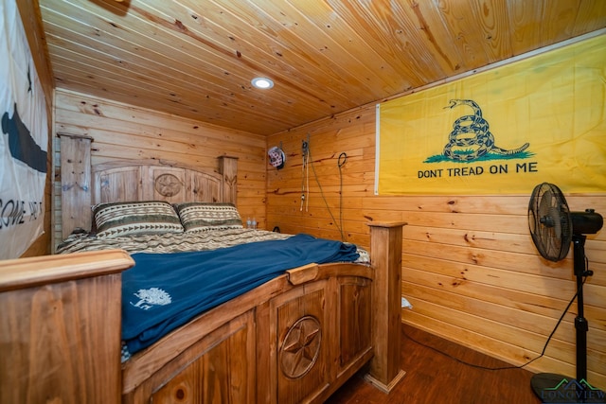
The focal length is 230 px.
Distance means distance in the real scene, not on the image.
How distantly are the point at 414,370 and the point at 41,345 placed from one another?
1.85 meters

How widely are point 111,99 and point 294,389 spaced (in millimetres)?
2818

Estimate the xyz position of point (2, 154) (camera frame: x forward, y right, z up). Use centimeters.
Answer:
(70, -90, 14)

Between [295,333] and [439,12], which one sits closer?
[295,333]

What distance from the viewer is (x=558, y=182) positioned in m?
1.46

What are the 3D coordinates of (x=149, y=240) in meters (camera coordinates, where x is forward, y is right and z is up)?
(1.71, -1.13, -0.28)

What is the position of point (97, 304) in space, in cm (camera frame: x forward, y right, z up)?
(47, -41, -20)

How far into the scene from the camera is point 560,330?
57.2 inches

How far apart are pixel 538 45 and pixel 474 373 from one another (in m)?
2.13

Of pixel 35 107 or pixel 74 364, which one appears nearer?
pixel 74 364

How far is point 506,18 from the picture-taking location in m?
1.26

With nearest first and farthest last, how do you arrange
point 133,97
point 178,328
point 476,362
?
point 178,328 → point 476,362 → point 133,97

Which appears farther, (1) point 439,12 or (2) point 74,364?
(1) point 439,12

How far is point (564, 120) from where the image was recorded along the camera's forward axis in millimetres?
1440

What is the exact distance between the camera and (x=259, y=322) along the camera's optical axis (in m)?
0.89

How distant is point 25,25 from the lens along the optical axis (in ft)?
3.24

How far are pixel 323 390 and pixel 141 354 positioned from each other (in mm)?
930

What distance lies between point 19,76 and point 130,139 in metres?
1.70

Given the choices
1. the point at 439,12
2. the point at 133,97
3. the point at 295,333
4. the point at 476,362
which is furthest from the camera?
the point at 133,97

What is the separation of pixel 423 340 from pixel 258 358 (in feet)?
5.23

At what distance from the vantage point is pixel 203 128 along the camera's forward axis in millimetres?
2859

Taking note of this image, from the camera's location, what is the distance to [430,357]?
1.67 metres

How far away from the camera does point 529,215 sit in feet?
4.76
